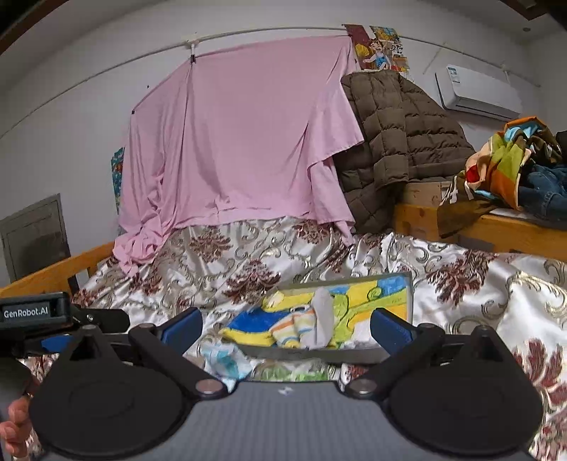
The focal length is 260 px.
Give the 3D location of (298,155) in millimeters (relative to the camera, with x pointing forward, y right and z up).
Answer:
(1226, 59, 438)

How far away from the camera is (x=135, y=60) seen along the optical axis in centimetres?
110.1

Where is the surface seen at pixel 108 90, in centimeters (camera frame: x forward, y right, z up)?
(111.9, -108.8, 95.4)

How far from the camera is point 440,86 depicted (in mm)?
1256

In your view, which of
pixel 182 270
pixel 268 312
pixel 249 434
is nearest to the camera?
pixel 249 434

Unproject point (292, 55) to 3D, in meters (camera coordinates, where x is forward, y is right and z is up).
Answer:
(1.164, 0.029, 1.046)

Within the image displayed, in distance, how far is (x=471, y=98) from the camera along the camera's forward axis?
1.15m

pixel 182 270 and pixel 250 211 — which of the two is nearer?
pixel 182 270

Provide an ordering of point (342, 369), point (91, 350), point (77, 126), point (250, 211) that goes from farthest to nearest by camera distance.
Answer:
point (77, 126) → point (250, 211) → point (342, 369) → point (91, 350)

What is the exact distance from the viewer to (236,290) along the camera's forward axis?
723mm

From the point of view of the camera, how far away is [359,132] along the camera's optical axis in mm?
869

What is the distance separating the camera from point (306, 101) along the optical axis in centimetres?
118.8

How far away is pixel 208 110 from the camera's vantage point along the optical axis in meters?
1.17

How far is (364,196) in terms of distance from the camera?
91.1 cm

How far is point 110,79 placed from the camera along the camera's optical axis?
1.10m

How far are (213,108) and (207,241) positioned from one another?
29.08 inches

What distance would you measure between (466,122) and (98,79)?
8.045 ft

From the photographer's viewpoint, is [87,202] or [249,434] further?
[87,202]

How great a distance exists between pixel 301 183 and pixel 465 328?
100.5 centimetres

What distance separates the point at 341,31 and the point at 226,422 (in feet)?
5.89

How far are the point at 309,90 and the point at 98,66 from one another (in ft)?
4.57

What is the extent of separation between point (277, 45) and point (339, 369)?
5.042 ft
